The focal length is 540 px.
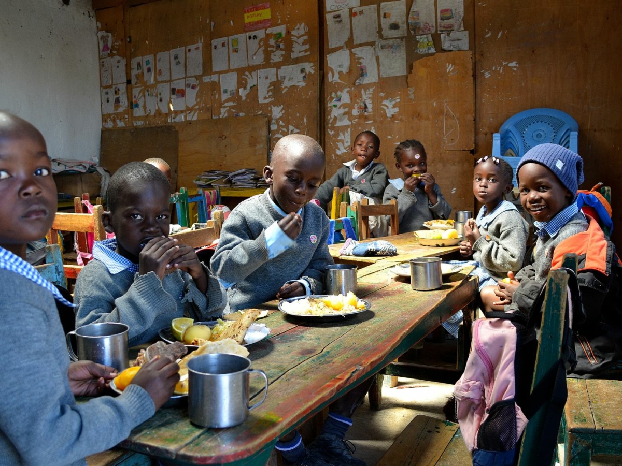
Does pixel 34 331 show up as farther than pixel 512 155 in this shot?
No

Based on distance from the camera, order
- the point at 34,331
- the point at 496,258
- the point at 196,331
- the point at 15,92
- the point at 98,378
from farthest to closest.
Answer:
the point at 15,92, the point at 496,258, the point at 196,331, the point at 98,378, the point at 34,331

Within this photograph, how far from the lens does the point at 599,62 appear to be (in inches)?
207

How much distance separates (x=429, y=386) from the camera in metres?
3.38

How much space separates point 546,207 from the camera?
239cm

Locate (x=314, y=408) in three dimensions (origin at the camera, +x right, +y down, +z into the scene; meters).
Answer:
(0.01, 0.37, 1.12)

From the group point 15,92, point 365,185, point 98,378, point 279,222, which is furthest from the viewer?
point 15,92

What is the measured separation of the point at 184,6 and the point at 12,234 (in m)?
7.00

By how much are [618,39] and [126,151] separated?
20.0 ft

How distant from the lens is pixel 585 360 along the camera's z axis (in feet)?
6.87

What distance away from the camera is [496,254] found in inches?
118

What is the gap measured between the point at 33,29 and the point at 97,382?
287 inches

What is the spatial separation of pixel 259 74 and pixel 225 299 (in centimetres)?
541

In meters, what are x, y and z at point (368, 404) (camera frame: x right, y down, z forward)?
(0.33, 0.99, 3.10)

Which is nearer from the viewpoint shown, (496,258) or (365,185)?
(496,258)

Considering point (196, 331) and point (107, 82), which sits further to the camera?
point (107, 82)

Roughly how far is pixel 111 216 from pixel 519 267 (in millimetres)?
2176

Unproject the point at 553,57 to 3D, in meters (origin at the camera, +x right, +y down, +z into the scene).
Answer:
(2.42, -1.75, 5.42)

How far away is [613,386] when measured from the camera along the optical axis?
6.53 feet

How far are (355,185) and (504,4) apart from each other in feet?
7.86

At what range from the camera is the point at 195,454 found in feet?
2.97

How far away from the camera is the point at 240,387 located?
98 cm

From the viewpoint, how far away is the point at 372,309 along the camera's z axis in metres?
1.87
